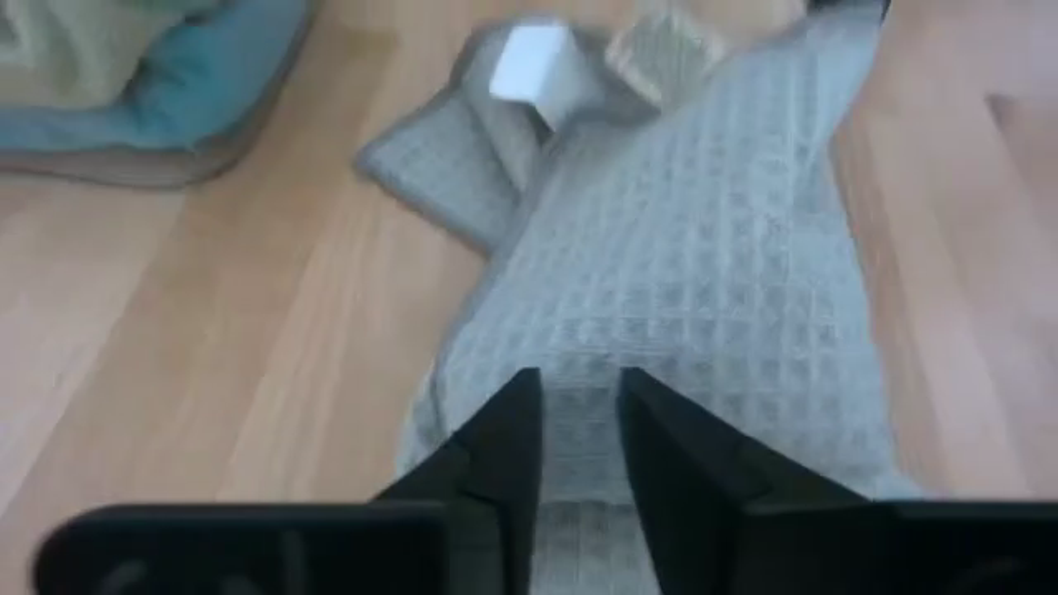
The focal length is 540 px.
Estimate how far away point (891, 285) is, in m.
0.19
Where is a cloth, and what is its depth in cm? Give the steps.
Position in the image: (210, 66)
Edges: (49, 151), (297, 34)
Apparent span = √((297 − 49)² + (151 − 34)²) = 274 px
True span ≈ 9.3 cm
Distance from the camera = focal length × true span ÷ apparent span = 540 × 9.3 ÷ 274 = 18.3 cm
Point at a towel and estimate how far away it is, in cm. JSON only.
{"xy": [75, 42], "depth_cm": 13.6}
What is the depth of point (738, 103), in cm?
14.4
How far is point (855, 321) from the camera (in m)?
0.12
